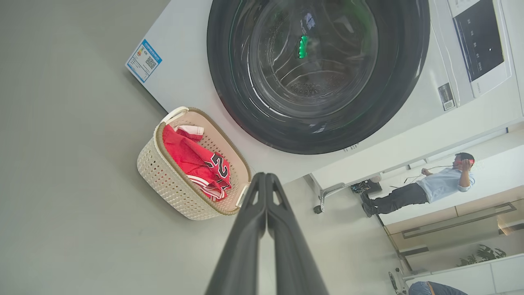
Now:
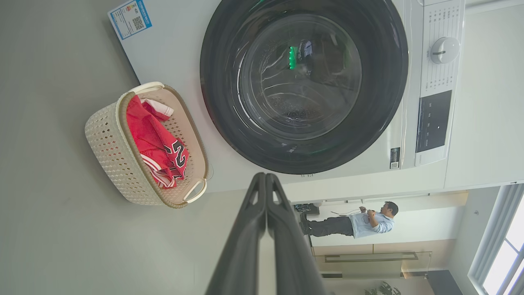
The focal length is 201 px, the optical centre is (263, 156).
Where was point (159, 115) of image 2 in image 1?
[193, 137]
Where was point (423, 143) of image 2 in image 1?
[476, 68]
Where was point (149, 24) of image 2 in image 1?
[159, 60]
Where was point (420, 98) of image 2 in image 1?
[453, 18]
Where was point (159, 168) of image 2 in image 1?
[206, 183]
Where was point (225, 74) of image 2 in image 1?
[237, 77]
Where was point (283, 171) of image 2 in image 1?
[324, 151]
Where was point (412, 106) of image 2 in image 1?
[448, 30]
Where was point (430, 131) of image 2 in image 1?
[480, 51]
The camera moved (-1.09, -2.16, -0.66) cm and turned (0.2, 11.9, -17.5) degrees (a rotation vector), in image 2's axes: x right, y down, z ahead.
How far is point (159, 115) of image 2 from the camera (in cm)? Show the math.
In image 1: (193, 137)
Lens distortion: small
Without the rotation = (193, 137) rotated by (-0.2, -11.9, 17.5) degrees = (153, 107)
Parallax in y = 107 - 115 = -8 px, too small to triangulate
Depth ≈ 51.0 cm
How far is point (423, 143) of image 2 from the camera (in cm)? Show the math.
In image 1: (476, 68)
Lens distortion: too large to triangulate
Depth ≈ 54.5 cm
